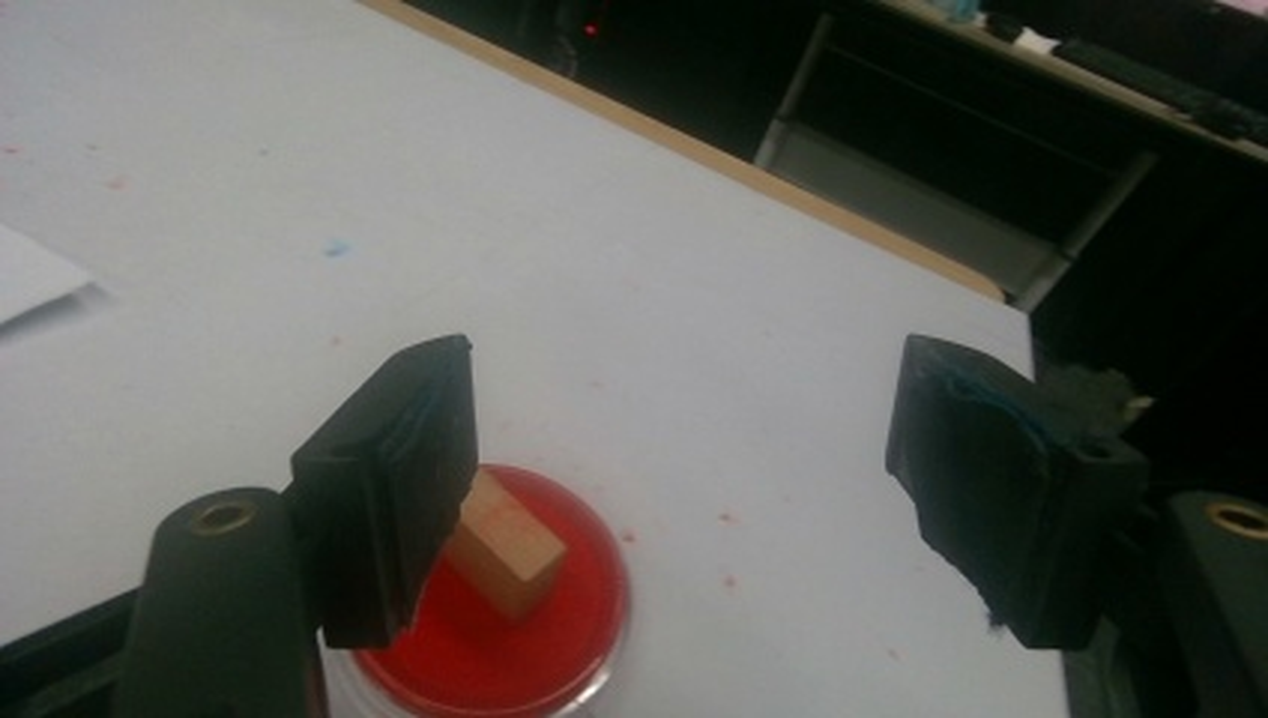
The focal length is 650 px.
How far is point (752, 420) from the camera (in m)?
0.280
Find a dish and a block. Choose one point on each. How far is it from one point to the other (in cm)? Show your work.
Dish: pixel (554, 626), depth ≈ 17.0 cm
Block: pixel (509, 557), depth ≈ 15.5 cm
Gap in the image plane ≈ 2.4 cm
Depth gap = 17.0 − 15.5 = 1.5 cm
Straight-line distance = √(gap in the image plane² + depth gap²) = √(2.4² + 1.5²) = 2.8 cm
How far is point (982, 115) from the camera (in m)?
1.371
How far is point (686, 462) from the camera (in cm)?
25.0
